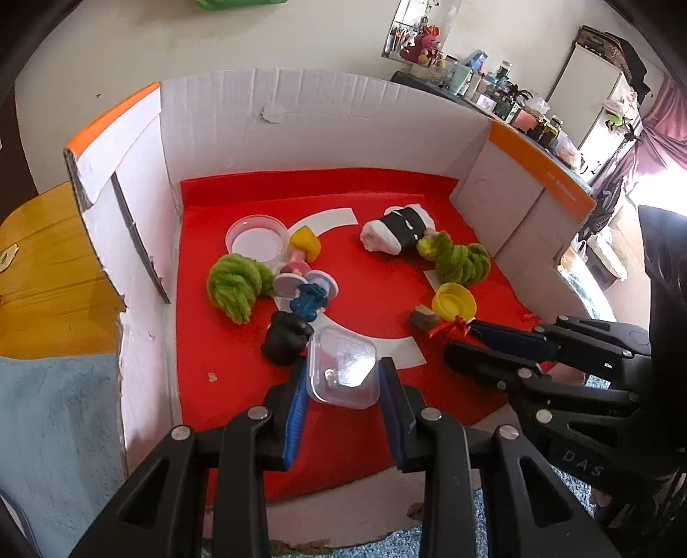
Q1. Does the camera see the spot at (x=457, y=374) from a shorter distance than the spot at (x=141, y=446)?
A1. no

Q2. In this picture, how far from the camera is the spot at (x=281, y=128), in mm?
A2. 153 mm.

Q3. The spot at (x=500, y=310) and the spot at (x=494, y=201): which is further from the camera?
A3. The spot at (x=494, y=201) is the more distant one.

